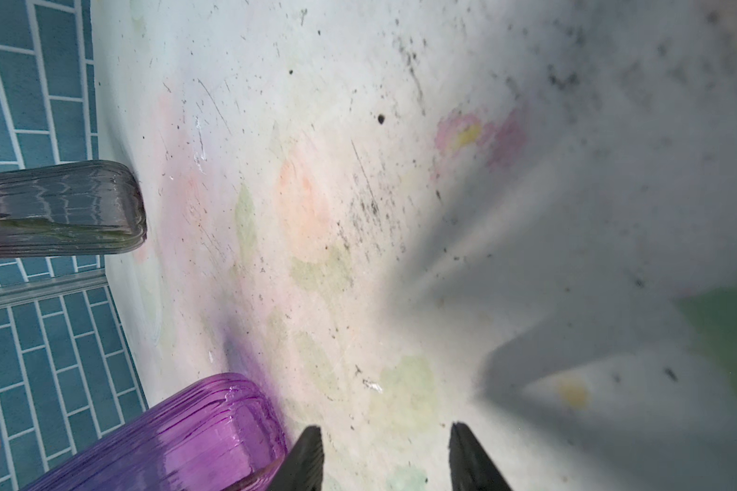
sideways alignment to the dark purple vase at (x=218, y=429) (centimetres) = left 11
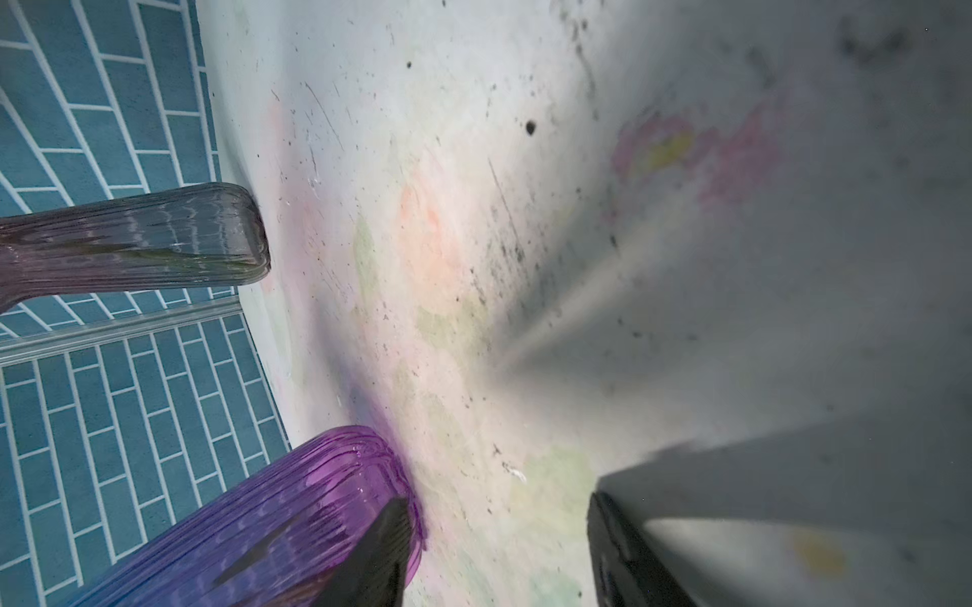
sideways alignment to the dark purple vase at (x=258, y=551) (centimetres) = left 12
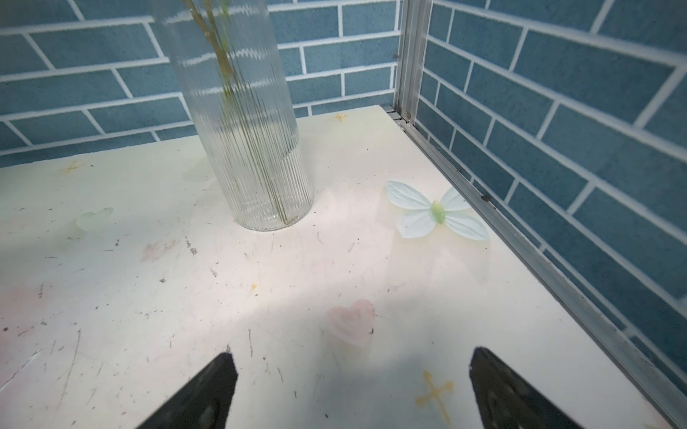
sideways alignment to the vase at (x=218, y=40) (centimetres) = left 8
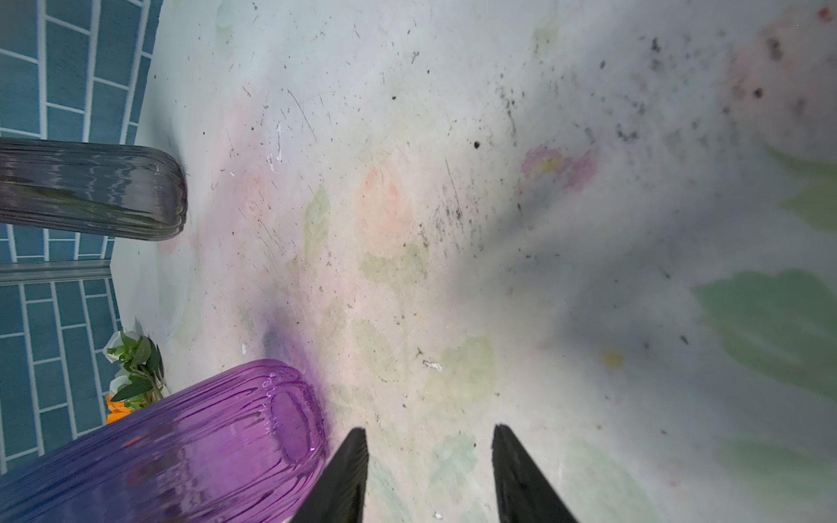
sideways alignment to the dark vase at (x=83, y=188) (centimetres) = left 36
